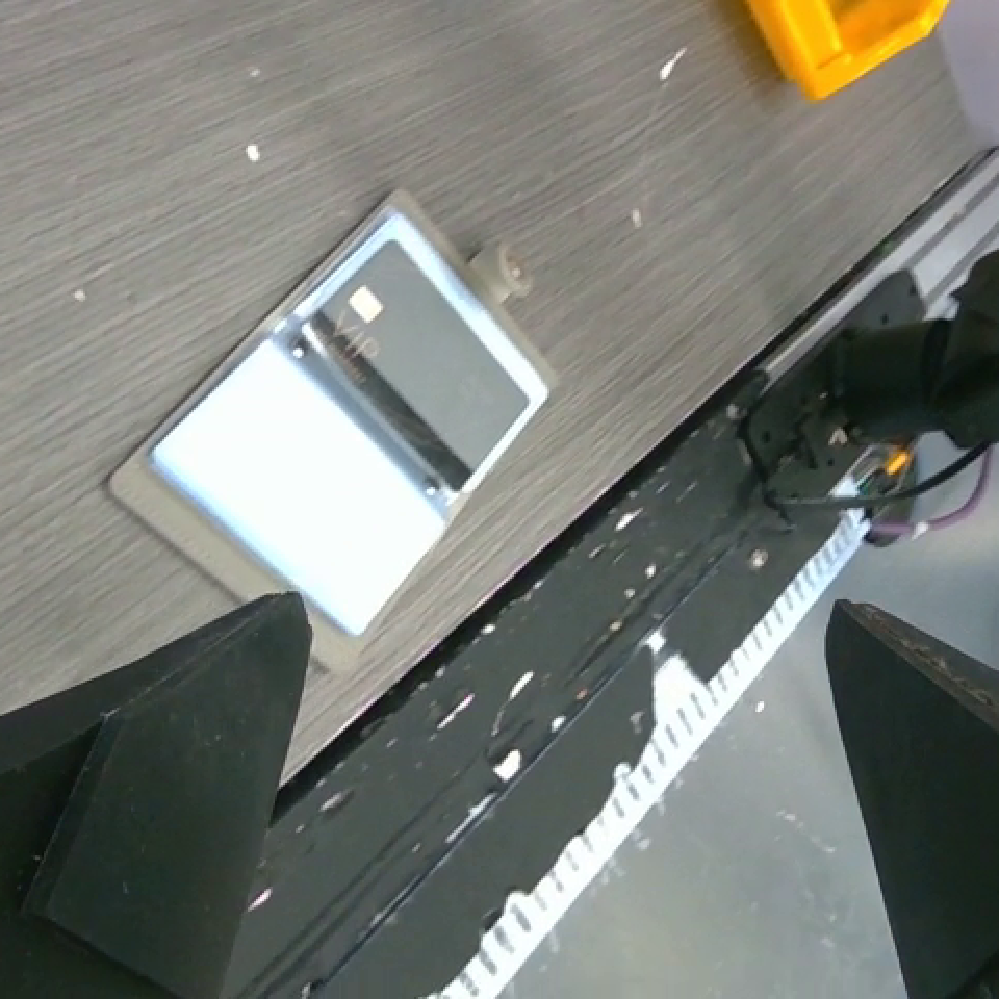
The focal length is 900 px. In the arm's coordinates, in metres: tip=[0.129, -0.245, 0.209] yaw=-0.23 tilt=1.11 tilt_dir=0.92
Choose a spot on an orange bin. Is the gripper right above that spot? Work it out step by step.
Orange bin: pixel (835, 40)
Spot straight below the gripper: (196, 598)
Offset right in the picture ≈ 0.295 m
Offset up in the picture ≈ 0.289 m
Picture right, in the arm's axes = (cos(yaw), sin(yaw)) = (cos(-0.23), sin(-0.23)) = (0.974, -0.228)
Picture up, in the arm's axes = (-sin(yaw), cos(yaw)) = (0.228, 0.974)
Move = offset right × picture right + offset up × picture up = 0.295 × (0.974, -0.228) + 0.289 × (0.228, 0.974) = (0.353, 0.214) m
Goal = tip + move = (0.129, -0.245) + (0.353, 0.214) = (0.482, -0.031) m
Distance to move = √(0.353² + 0.214²) = 0.413 m
Lined up (within 0.02 m)? 0.413 ≥ 0.02, so no
